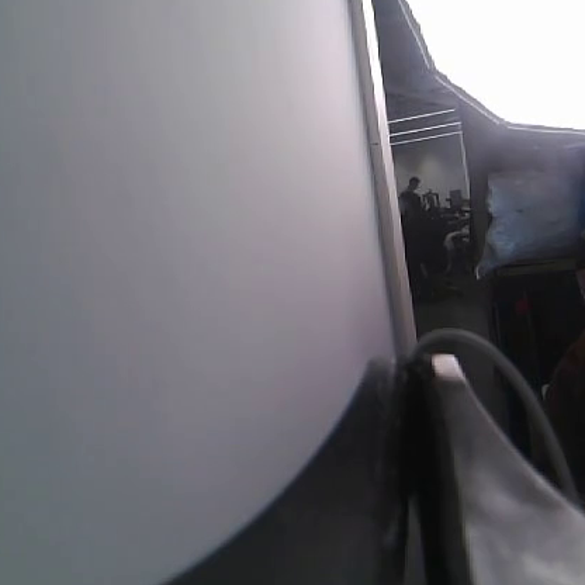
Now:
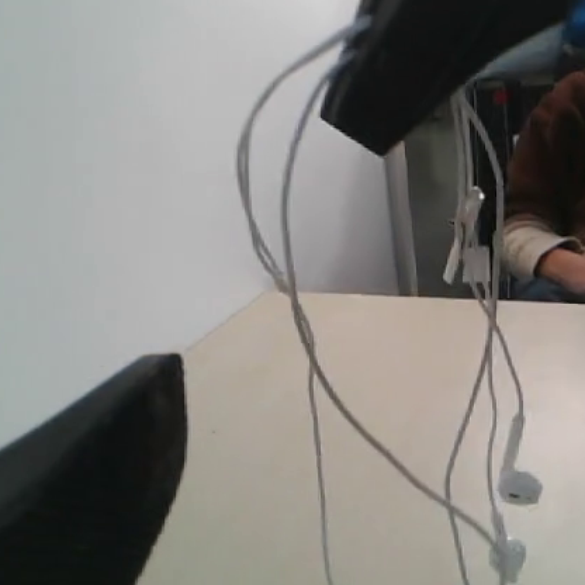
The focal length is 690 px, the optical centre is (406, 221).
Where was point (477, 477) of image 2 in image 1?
out of view
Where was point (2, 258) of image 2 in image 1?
out of view
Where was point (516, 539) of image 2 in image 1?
out of view
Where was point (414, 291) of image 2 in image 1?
hidden
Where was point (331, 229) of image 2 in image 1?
hidden
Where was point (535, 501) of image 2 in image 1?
out of view
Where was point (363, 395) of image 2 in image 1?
out of view
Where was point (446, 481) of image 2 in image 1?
out of view
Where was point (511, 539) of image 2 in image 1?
out of view
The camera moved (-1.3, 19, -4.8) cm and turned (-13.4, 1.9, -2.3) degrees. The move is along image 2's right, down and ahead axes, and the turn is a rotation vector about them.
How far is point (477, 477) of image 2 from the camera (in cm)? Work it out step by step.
Match in image 1: out of view, so can't triangulate
Depth ≈ 58.3 cm
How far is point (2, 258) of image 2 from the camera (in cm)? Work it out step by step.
Match in image 1: out of view, so can't triangulate
Depth ≈ 61.6 cm
